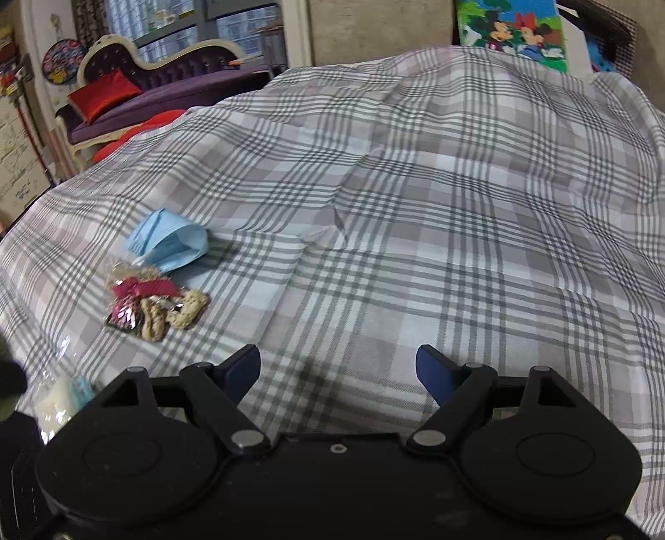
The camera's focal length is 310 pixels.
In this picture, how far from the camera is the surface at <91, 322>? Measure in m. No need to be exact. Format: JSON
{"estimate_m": 0.23}
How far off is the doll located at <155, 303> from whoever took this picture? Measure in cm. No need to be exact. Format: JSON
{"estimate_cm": 22}
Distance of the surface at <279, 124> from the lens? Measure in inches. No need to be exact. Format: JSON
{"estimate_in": 16}
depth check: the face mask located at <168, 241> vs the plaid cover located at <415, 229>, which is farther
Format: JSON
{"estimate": "plaid cover"}
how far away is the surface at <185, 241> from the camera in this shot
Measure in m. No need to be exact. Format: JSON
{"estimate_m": 0.24}
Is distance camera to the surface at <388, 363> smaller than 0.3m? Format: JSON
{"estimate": true}
